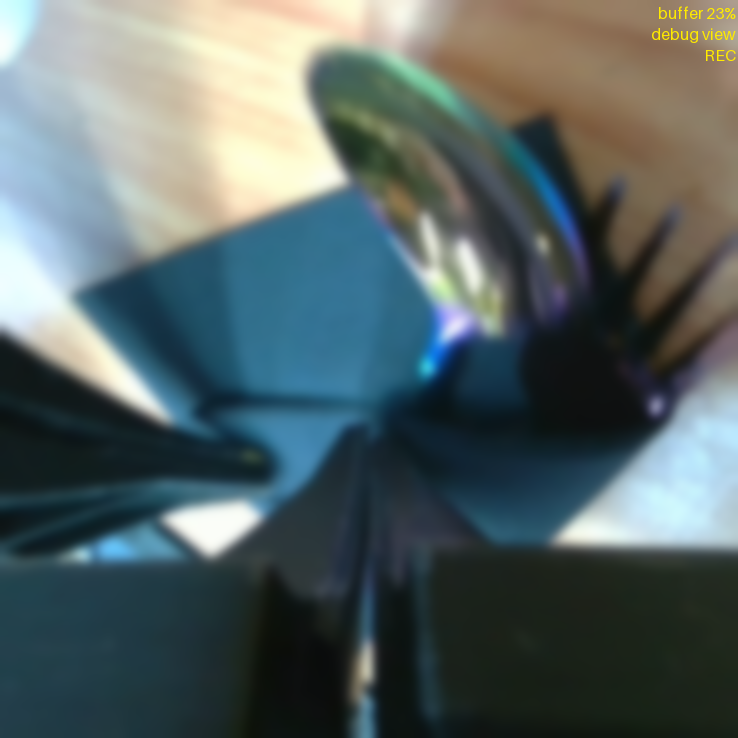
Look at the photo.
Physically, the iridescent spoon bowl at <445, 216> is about 4.6 cm in length.
